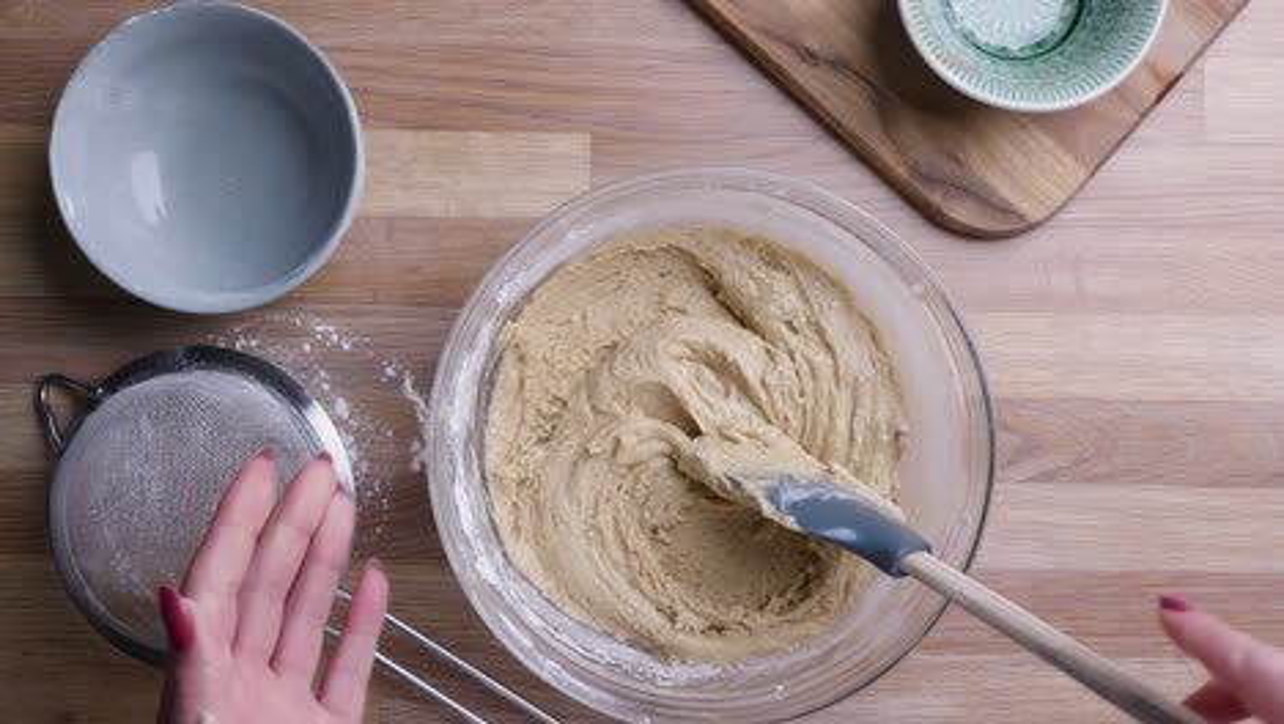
The camera depth at the metal sieve mesh near (165, 475) is 32.2 in.
The 3D distance between the gray spatula head near (846, 522) and the metal sieve mesh near (165, 475) comes to 12.1 in.
The z-distance from the camera to the beige dough near (673, 431) is 30.8 in.
From the beige dough near (673, 431) to pixel (679, 294) it is 2.4 in.
Straight-line distance, pixel (355, 456) to pixel (958, 39): 12.7 in.
